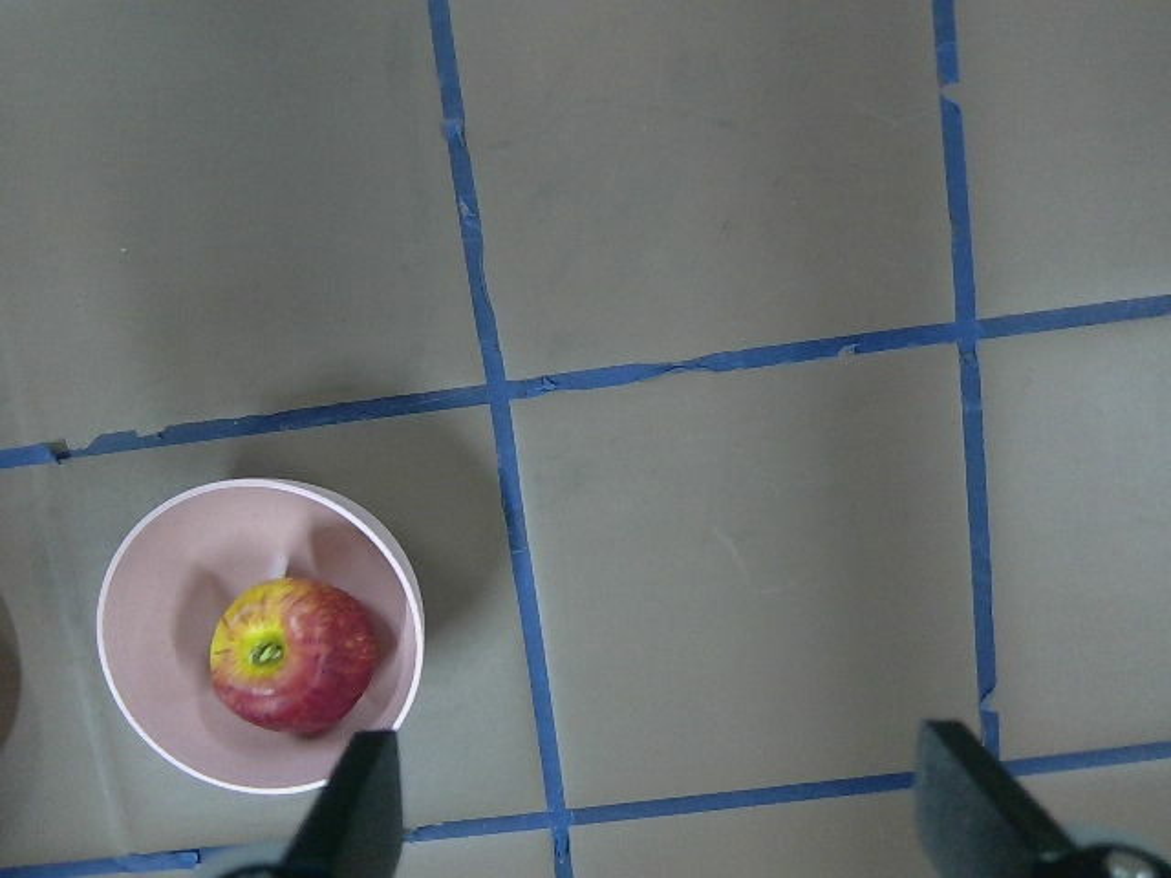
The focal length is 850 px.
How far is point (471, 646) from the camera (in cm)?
45.4
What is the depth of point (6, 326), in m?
0.432
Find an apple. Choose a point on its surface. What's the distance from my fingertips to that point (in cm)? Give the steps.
Where the fingertips would meet: at (653, 751), depth ≈ 16.0 cm
Apple: at (295, 648), depth ≈ 38.9 cm
Ahead = object depth − fingertip depth = 38.9 − 16.0 = 22.9 cm
Right of the fingertips ≈ -14.9 cm
Down from the fingertips ≈ 3.9 cm
Distance = √(ahead² + right² + down²) = √(22.9² + (-14.9)² + 3.9²) = 27.6 cm
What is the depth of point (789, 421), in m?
0.431
